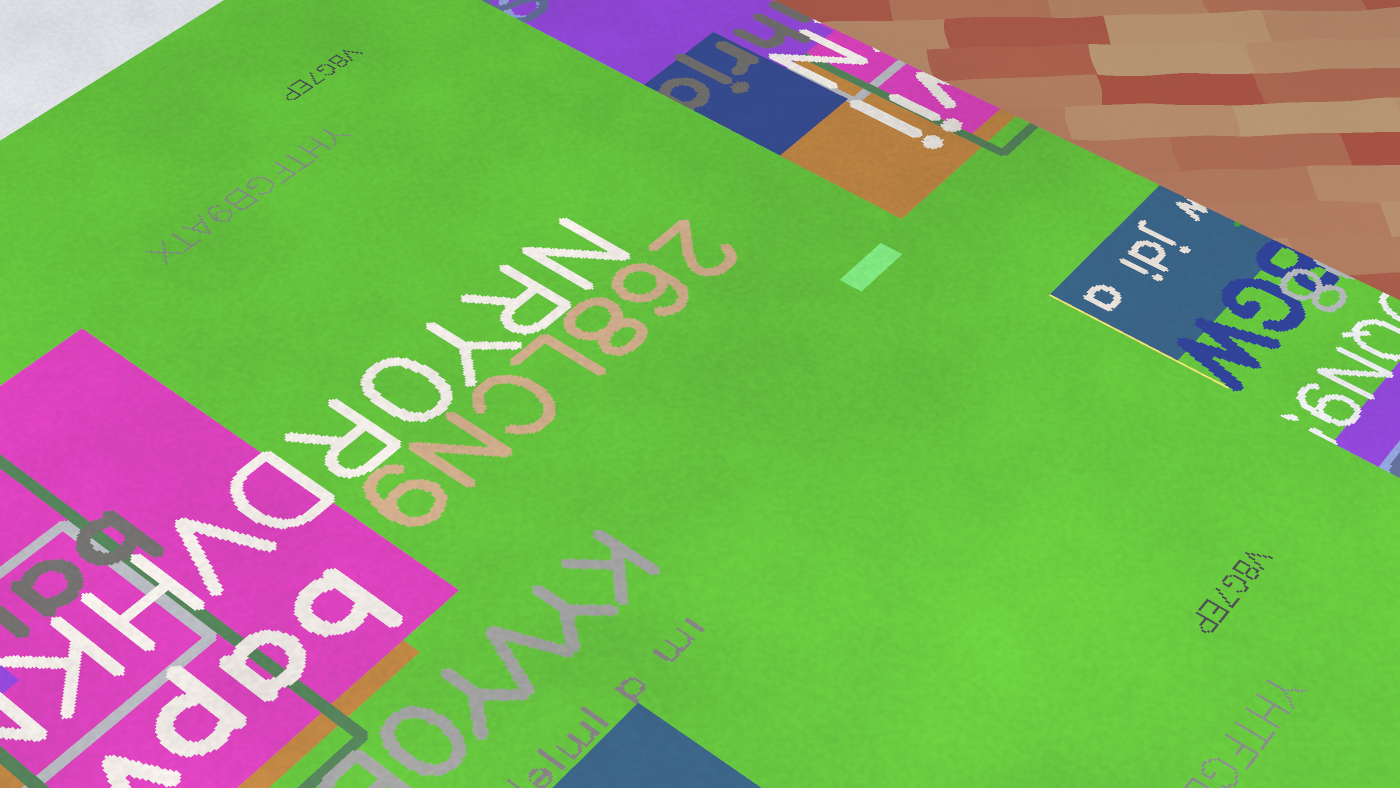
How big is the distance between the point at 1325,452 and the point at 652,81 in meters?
0.114

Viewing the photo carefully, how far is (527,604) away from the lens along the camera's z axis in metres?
0.250

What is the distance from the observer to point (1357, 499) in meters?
0.259

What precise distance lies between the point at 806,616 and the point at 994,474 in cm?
3.3

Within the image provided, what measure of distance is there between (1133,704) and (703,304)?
0.081m

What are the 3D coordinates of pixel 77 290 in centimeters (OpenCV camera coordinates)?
(-8.5, -1.4, 28.7)

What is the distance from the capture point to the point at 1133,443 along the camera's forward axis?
26.6 cm

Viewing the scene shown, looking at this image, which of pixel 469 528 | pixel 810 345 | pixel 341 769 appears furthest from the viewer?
pixel 810 345

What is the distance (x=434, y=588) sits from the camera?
0.825ft

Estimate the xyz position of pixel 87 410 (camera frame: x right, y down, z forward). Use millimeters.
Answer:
(-79, 2, 272)

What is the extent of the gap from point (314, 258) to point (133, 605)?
0.061 metres

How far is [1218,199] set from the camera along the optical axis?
0.338m

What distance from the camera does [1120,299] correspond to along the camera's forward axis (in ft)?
0.929

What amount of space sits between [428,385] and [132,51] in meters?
0.132

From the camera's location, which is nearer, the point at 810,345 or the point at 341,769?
the point at 341,769

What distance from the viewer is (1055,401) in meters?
0.271

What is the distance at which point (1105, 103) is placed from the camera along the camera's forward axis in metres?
0.355

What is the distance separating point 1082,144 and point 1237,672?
5.08 inches

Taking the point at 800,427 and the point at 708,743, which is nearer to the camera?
the point at 708,743

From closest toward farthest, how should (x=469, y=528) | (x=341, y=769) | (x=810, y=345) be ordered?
(x=341, y=769)
(x=469, y=528)
(x=810, y=345)

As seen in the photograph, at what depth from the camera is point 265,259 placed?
29.1cm

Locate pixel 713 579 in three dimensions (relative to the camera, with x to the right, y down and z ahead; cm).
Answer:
(0.2, 2.2, 25.2)
